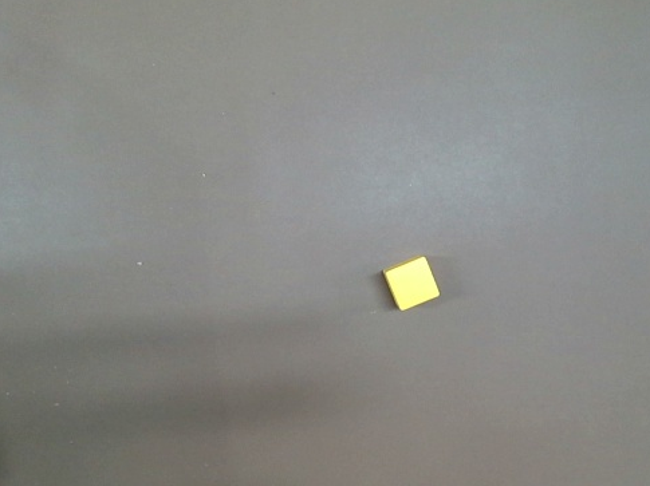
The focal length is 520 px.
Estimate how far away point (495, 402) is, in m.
0.682
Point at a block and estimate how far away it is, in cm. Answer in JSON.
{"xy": [412, 281], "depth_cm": 61.8}
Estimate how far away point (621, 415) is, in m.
0.686
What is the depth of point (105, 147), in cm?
62.7
